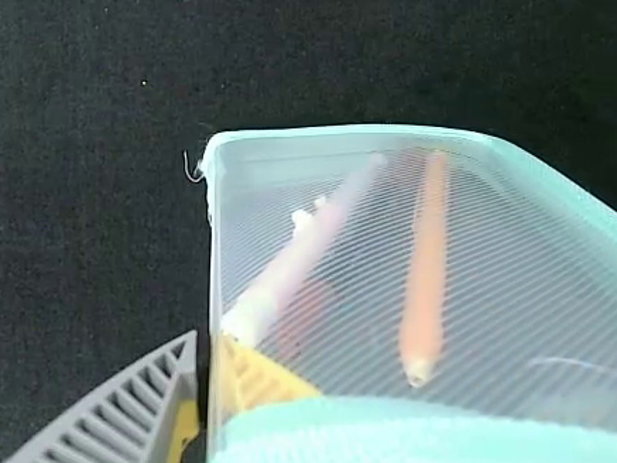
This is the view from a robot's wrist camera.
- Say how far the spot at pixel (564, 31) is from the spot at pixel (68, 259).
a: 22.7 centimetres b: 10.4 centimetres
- a
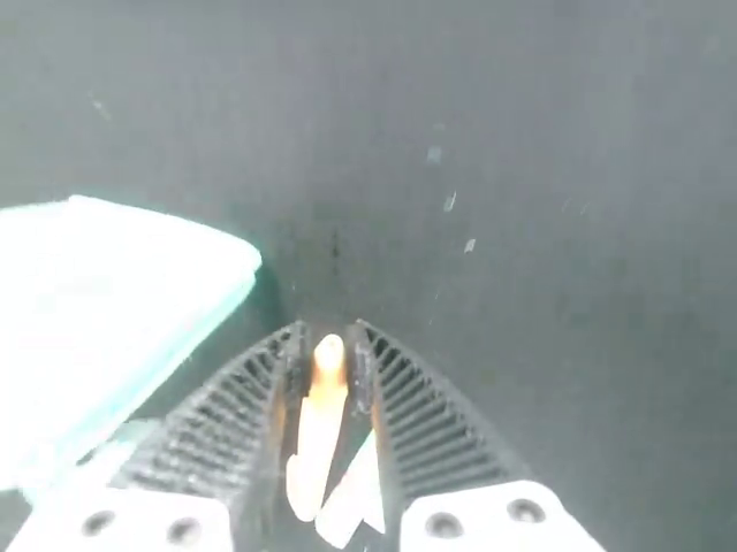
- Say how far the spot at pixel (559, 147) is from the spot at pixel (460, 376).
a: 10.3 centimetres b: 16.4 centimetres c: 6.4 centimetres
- b
